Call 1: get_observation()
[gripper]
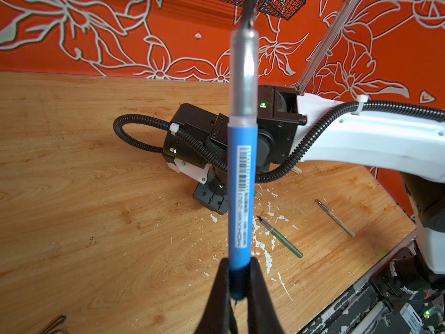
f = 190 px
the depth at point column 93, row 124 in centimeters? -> 47.4 cm
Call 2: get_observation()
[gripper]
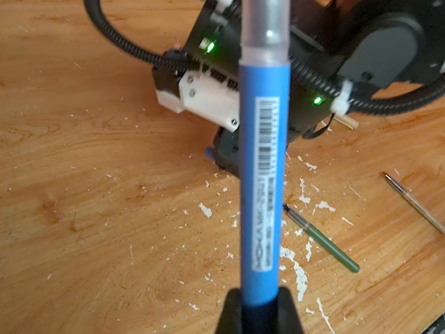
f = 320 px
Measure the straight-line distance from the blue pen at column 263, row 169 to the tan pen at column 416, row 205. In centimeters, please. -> 51.1 cm
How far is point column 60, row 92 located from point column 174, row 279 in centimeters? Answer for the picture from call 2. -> 27.1 cm
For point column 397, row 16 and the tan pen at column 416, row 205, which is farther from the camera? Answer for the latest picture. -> the tan pen at column 416, row 205
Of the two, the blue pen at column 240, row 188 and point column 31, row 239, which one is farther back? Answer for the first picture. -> point column 31, row 239
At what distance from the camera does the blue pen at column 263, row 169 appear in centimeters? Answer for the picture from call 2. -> 7.5 cm
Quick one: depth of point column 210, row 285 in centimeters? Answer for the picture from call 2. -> 37.2 cm
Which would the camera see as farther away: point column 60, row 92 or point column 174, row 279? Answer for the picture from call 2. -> point column 60, row 92
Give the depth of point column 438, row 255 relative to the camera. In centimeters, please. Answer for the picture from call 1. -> 29.6 cm
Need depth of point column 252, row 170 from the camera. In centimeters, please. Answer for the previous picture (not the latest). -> 7.5 cm
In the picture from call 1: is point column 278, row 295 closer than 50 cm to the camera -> yes
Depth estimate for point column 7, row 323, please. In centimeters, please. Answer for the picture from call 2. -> 32.4 cm
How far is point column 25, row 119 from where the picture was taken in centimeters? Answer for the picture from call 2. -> 41.3 cm
